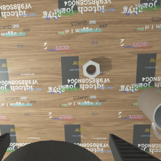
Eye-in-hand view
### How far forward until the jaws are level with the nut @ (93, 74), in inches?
9.7

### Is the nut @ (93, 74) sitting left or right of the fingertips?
right

